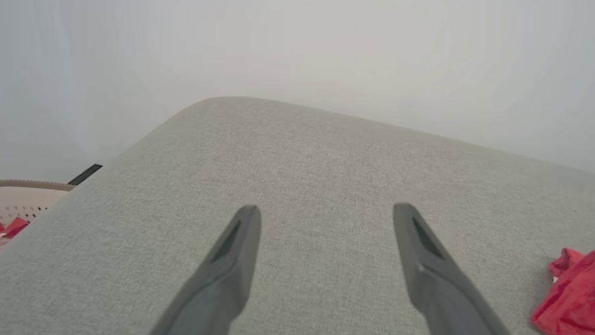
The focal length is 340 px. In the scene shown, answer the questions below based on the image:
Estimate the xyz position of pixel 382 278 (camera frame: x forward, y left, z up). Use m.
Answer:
(0.265, -0.068, -0.089)

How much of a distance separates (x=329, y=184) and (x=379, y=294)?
0.427ft

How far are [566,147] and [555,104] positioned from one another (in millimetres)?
107

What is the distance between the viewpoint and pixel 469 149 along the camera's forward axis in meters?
0.458

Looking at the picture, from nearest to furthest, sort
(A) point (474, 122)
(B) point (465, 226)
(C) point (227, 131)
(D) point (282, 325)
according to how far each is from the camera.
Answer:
(D) point (282, 325), (B) point (465, 226), (C) point (227, 131), (A) point (474, 122)

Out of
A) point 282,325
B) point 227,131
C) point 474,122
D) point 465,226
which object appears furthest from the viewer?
point 474,122

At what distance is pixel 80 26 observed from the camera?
0.733 m

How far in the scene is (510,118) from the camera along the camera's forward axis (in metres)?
0.630

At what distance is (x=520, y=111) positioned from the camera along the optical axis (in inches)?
24.37

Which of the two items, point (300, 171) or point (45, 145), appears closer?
point (300, 171)

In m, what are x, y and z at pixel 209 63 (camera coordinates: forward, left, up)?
(0.710, 0.183, 0.216)

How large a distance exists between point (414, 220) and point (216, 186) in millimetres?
276

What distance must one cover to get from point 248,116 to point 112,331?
32.7cm

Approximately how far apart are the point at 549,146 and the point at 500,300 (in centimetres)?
55.5

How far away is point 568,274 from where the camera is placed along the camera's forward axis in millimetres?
241

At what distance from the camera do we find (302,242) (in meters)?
0.289

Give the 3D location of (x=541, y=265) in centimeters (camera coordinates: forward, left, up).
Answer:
(28.1, -22.0, -8.9)

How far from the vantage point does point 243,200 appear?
1.070 ft

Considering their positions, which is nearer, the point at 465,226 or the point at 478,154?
the point at 465,226

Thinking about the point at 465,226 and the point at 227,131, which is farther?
the point at 227,131

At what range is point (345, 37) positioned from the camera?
2.020 feet

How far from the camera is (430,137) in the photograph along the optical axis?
1.586 ft

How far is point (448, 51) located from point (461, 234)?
1.370ft
